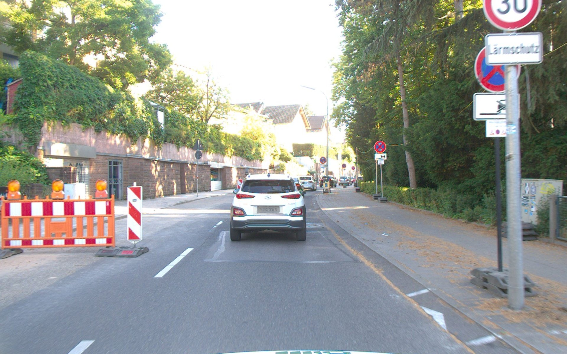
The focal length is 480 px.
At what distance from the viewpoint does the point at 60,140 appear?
68.8ft

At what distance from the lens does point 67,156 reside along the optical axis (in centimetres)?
2113

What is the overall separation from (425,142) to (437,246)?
725 centimetres

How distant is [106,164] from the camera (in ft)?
80.8

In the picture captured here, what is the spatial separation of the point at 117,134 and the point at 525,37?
23876mm

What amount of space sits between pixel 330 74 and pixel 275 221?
164 ft

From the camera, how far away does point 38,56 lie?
783 inches

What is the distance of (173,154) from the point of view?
3564 centimetres

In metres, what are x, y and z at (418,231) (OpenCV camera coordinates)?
(3.25, 1.36, 11.92)

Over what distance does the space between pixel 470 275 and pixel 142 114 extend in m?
26.3

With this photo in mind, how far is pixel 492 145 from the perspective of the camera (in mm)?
13964

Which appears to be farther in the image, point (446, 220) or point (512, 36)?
point (446, 220)

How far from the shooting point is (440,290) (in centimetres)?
610

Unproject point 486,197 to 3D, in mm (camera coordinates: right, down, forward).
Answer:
(5083, 577, 12199)

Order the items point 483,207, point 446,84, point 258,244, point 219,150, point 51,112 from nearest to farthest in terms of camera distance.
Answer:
point 258,244, point 483,207, point 446,84, point 51,112, point 219,150

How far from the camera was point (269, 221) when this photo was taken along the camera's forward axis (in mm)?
10435

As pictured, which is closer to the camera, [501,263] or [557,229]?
[501,263]

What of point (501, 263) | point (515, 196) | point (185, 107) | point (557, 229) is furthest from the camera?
point (185, 107)

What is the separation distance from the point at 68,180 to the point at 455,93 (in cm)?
1420

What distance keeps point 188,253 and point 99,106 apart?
55.1 feet

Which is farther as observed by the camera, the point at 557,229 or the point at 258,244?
the point at 258,244

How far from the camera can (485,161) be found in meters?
13.8

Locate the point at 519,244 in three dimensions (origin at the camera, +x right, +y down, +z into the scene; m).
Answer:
(4.52, 1.32, 9.32)
